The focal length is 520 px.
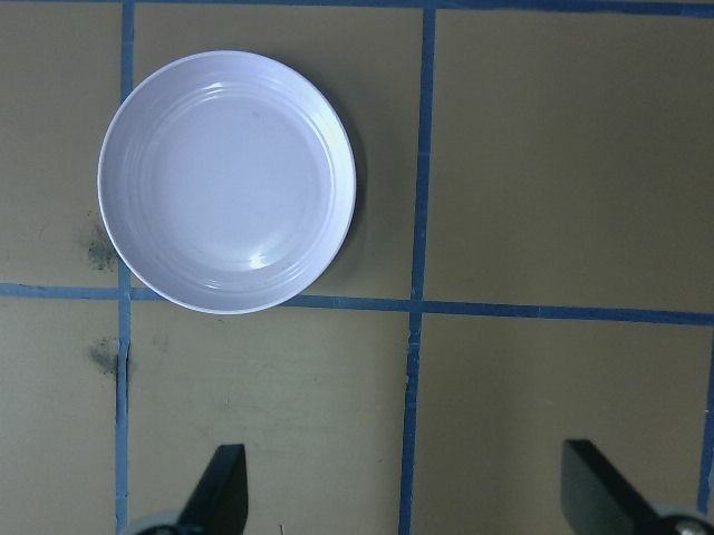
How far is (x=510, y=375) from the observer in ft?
1.372

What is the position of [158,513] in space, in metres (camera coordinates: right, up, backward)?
(-0.174, -0.212, -0.438)

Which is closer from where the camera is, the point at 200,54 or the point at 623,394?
the point at 200,54

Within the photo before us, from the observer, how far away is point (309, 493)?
0.431 meters

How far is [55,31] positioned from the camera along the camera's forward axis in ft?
1.372

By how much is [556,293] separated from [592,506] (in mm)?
306

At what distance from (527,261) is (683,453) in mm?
202

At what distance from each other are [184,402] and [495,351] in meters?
0.261

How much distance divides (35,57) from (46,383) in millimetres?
272

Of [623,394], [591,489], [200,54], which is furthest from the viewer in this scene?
[623,394]

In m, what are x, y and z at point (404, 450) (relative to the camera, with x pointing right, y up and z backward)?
(0.034, -0.154, -0.426)

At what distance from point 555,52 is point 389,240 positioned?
0.640ft

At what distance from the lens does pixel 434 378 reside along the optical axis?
42.1 centimetres

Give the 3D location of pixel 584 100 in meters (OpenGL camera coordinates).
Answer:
(0.173, 0.128, -0.404)

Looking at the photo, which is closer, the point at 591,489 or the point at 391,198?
the point at 591,489

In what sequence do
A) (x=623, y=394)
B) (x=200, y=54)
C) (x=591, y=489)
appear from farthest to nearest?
(x=623, y=394), (x=200, y=54), (x=591, y=489)

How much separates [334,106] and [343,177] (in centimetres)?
6.1

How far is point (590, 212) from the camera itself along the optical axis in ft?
1.339

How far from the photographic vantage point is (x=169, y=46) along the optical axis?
415 mm

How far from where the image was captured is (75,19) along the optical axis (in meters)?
0.417

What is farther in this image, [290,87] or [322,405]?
[322,405]

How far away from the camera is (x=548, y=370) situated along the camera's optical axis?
0.417m

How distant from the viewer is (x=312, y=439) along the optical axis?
428mm
